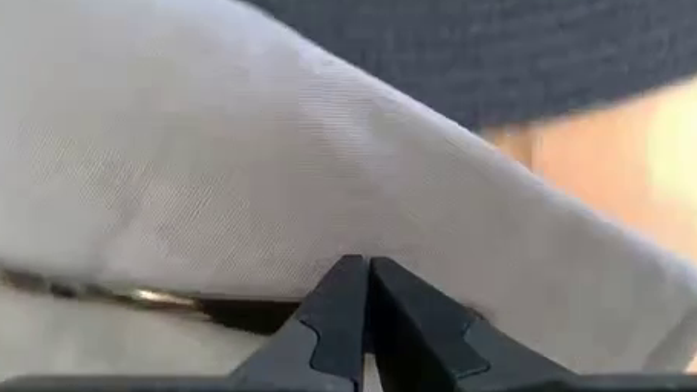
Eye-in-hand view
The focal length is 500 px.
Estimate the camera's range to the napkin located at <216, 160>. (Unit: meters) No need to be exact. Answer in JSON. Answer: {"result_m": 0.12}
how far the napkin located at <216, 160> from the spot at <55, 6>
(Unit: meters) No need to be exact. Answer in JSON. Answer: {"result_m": 0.05}
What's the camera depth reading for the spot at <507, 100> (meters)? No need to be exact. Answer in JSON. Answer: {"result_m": 0.12}
